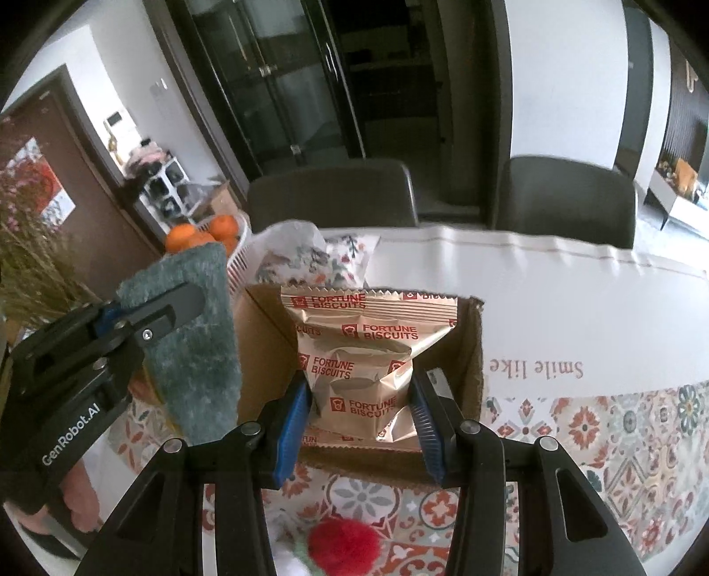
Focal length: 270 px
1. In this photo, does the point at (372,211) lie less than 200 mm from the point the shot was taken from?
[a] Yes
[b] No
[b]
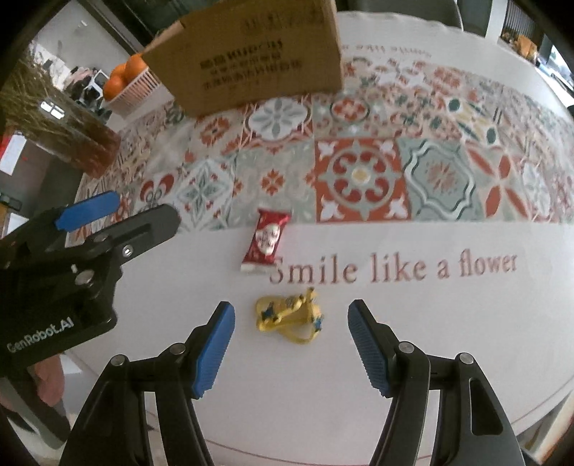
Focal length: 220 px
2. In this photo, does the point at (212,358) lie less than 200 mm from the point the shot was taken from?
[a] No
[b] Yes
[b]
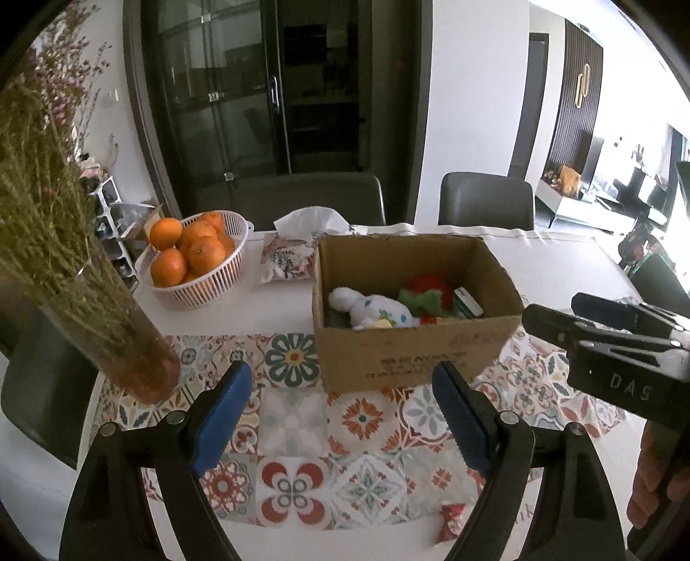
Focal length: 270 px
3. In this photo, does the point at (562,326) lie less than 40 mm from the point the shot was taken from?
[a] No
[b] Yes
[a]
